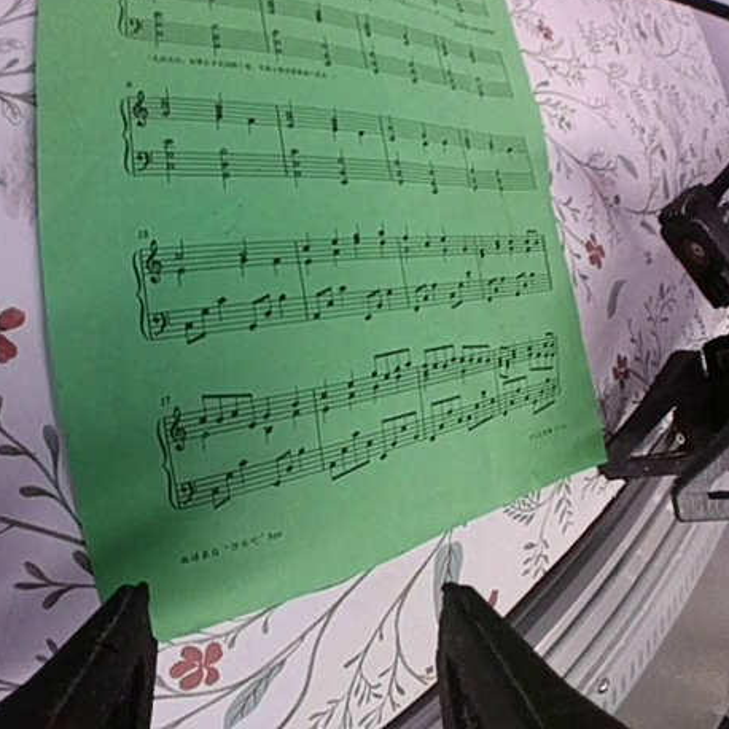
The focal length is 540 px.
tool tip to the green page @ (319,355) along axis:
8 cm.
